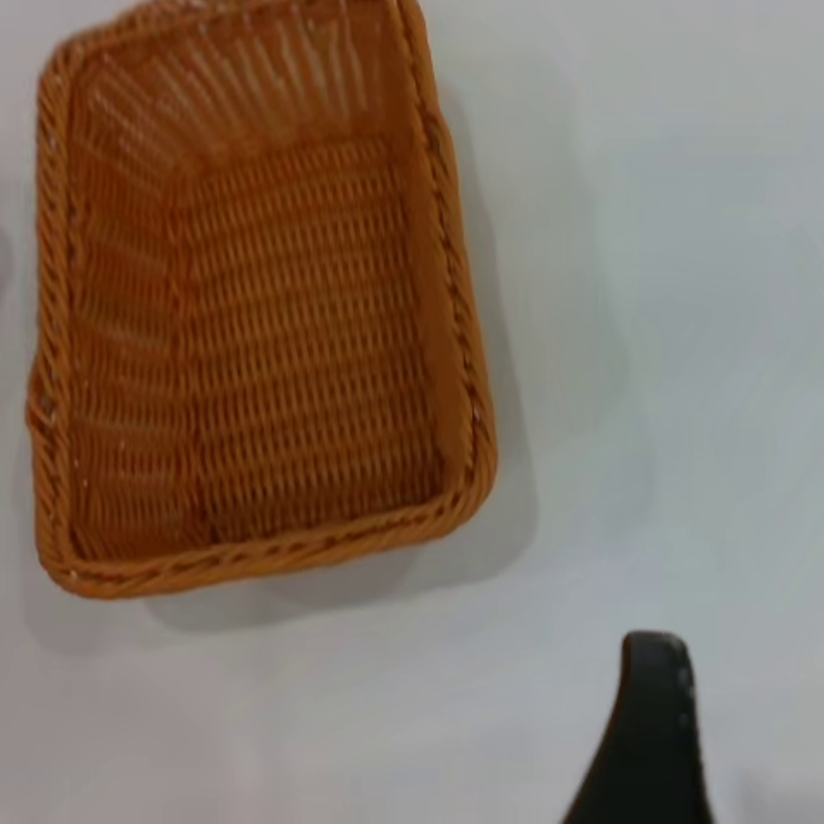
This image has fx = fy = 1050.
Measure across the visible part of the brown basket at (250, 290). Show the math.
Real size ≈ 19.9 cm
Edge pixels: (40, 306), (469, 271)
Apparent size = √((469 − 40)² + (306 − 271)²) = 430 px
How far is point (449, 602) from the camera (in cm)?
49.8
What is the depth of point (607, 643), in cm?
48.3
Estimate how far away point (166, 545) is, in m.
0.496
